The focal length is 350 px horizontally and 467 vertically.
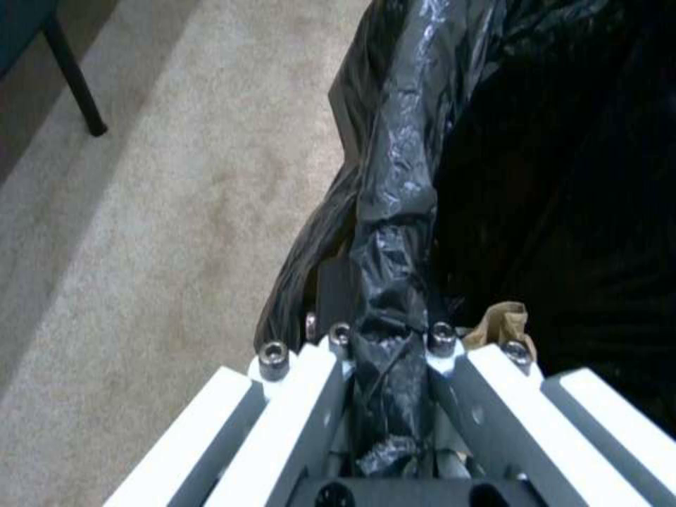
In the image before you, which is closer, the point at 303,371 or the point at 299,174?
the point at 303,371

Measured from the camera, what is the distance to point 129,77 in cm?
68.9

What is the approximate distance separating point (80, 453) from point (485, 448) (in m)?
0.53

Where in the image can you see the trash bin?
(562, 175)

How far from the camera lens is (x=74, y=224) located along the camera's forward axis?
0.55m

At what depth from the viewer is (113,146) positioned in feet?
2.03

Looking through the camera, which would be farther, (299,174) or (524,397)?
(299,174)

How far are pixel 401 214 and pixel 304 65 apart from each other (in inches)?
30.47

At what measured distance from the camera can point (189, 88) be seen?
706mm

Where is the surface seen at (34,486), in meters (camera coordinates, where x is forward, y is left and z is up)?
(0.413, 0.364, -0.213)

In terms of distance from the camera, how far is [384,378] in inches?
3.14

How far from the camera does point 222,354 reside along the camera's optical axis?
51.3 cm

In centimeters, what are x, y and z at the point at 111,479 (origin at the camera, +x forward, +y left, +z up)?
(42.9, 28.2, -21.5)

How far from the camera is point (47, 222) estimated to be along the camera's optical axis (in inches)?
21.33

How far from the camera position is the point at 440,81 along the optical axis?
0.355 feet

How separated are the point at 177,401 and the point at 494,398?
1.633 feet

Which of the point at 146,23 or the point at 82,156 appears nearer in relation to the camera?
the point at 82,156

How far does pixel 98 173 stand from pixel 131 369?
0.915 feet
